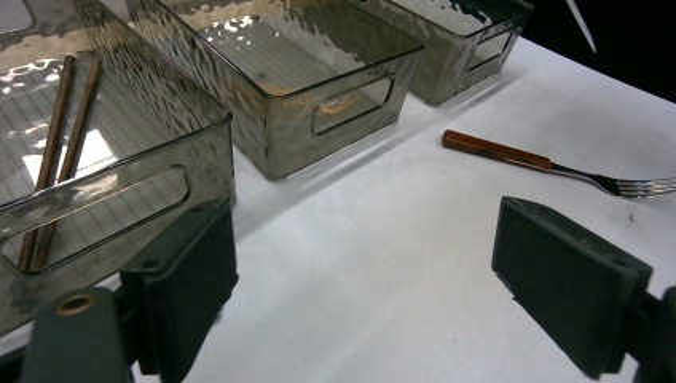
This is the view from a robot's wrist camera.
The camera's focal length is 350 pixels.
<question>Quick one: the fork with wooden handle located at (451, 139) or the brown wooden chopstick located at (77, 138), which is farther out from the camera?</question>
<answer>The fork with wooden handle</answer>
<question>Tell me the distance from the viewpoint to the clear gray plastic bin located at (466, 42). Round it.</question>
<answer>31 cm</answer>
